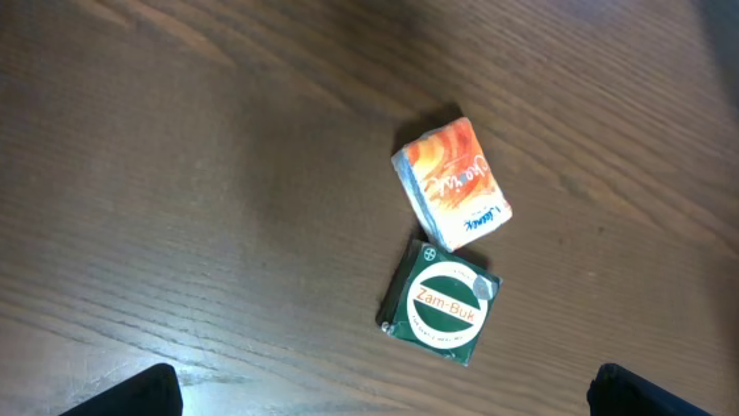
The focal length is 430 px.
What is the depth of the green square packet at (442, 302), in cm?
27.9
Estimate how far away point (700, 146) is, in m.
0.367
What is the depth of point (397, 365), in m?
0.288
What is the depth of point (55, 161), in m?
0.230
